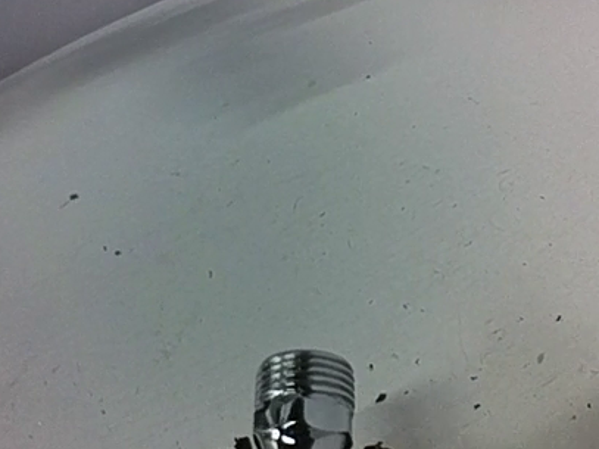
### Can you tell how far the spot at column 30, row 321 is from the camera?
About 0.202 m

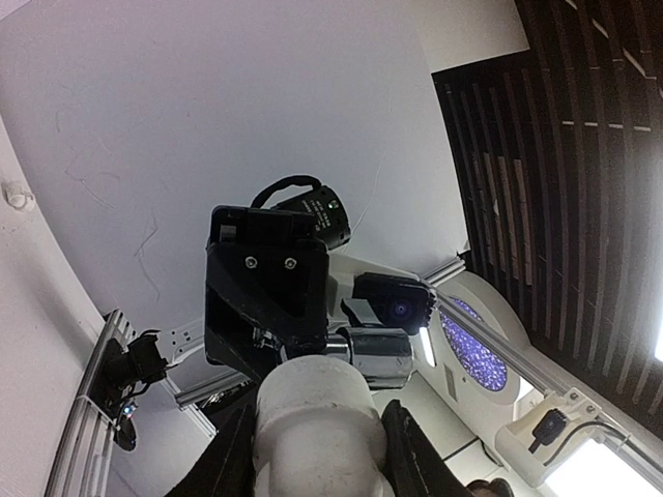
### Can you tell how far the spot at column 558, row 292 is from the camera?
About 2.040 m

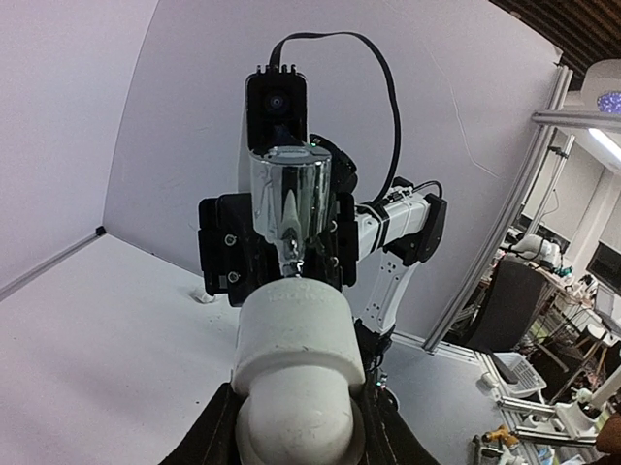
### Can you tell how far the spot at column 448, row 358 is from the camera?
About 0.891 m

